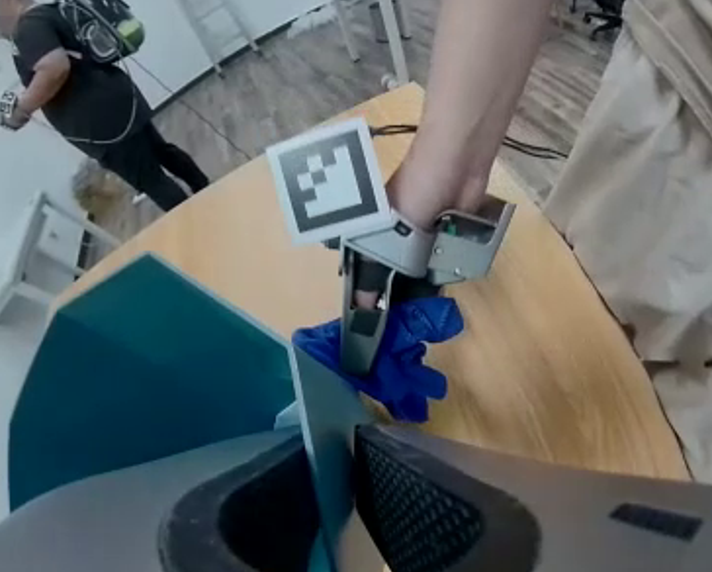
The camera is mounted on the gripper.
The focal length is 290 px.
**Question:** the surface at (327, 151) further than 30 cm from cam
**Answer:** No.

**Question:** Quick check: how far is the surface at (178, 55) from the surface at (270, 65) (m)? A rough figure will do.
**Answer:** 1.21

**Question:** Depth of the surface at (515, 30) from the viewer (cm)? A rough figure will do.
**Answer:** 14

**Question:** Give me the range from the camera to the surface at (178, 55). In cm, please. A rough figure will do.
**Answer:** 256

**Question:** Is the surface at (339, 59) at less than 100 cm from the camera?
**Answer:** No.

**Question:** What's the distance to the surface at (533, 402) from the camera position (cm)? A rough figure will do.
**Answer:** 31

